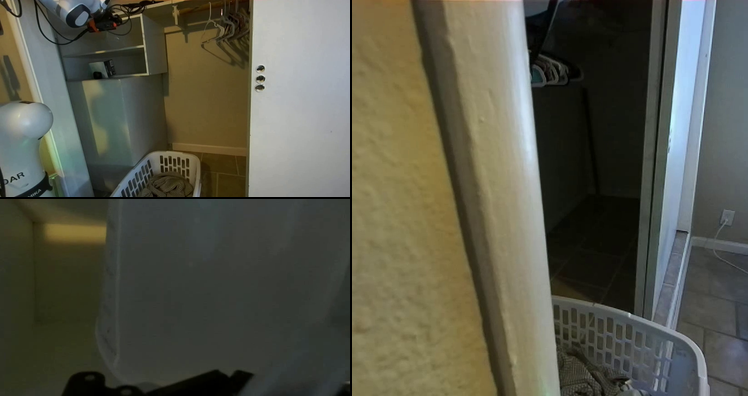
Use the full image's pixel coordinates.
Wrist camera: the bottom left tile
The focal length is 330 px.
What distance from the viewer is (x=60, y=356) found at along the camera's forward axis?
35.9cm

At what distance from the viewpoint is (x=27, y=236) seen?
48.7cm

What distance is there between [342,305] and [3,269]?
65.6 cm

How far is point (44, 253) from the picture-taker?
561 mm

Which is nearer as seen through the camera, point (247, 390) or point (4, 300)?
point (247, 390)

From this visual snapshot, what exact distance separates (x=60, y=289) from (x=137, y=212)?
1.328 feet

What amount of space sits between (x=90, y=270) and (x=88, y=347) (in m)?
0.223

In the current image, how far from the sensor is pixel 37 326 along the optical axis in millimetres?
537

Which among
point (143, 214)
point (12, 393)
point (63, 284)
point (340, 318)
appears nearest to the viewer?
point (143, 214)

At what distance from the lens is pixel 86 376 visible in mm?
123

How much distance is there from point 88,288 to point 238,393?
49.8cm

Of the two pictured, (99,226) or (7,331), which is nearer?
(7,331)

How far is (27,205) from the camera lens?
0.401 metres

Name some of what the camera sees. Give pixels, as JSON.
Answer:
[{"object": "jar", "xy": [219, 274]}]

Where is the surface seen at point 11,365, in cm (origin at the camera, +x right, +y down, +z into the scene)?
(-16.2, 6.8, 31.9)

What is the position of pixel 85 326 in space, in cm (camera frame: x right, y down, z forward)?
(-14.7, 4.8, 53.8)

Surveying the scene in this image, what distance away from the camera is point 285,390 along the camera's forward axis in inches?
4.63

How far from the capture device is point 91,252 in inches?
22.94
